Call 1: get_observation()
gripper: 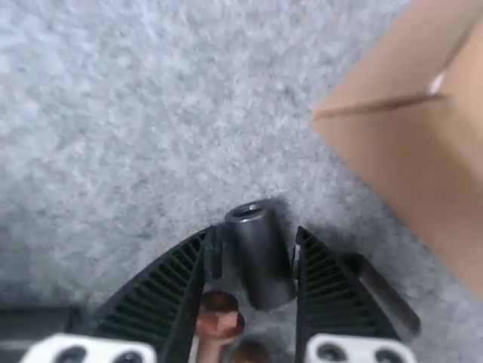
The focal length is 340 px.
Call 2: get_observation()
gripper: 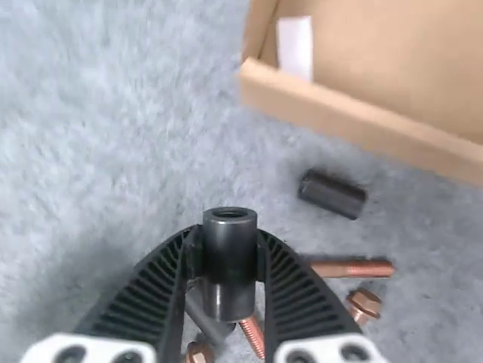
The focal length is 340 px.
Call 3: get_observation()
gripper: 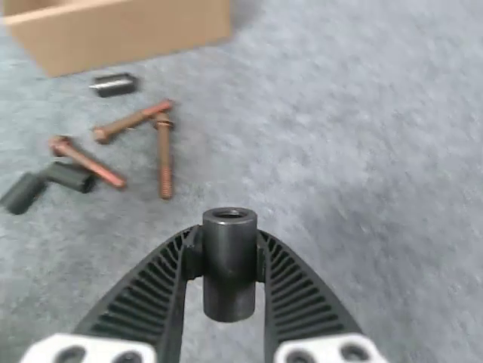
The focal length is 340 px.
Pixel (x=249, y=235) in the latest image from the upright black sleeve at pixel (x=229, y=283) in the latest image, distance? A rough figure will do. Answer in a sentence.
They're about 0.02 metres apart.
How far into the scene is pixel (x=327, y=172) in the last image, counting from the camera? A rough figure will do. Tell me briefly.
Estimated at 0.29 metres.
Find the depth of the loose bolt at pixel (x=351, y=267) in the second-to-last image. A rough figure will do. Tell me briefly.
Depth: 0.19 metres.
